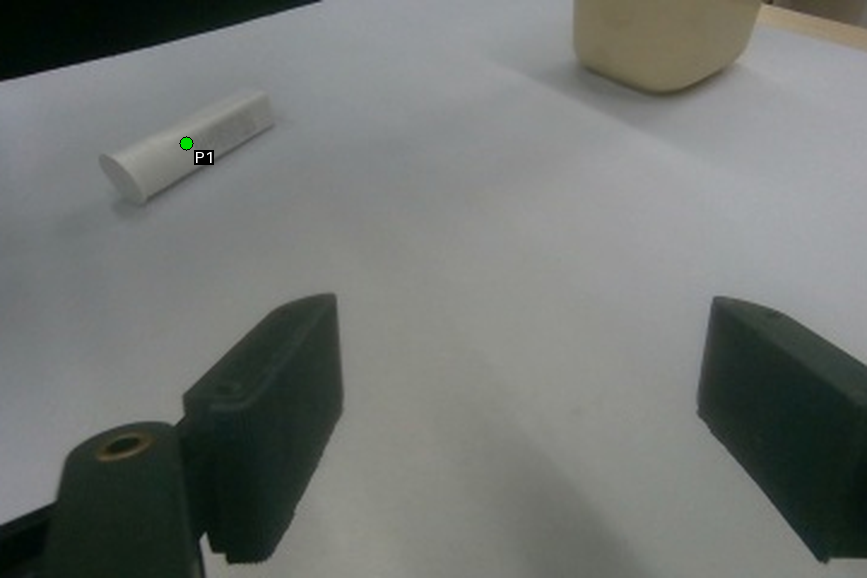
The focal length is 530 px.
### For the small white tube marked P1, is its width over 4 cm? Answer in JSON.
{"result": false}

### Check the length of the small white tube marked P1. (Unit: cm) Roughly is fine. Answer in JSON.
{"result_cm": 9}

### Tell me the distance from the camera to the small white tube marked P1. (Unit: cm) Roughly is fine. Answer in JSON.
{"result_cm": 26}

